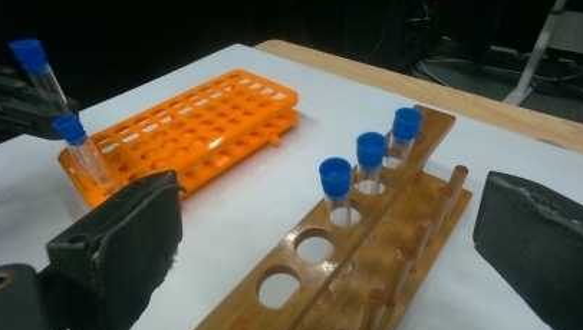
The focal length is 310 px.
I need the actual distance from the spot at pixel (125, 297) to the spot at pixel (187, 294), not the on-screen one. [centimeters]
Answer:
20.4 centimeters.
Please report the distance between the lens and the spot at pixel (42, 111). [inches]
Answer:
9.2 inches.
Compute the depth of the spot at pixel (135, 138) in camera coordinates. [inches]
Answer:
14.1 inches.
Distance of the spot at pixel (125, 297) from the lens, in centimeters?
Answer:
6.4 centimeters.
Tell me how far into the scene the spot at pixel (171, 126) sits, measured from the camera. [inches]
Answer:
13.6 inches.
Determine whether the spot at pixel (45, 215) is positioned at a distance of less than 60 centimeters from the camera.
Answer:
Yes.
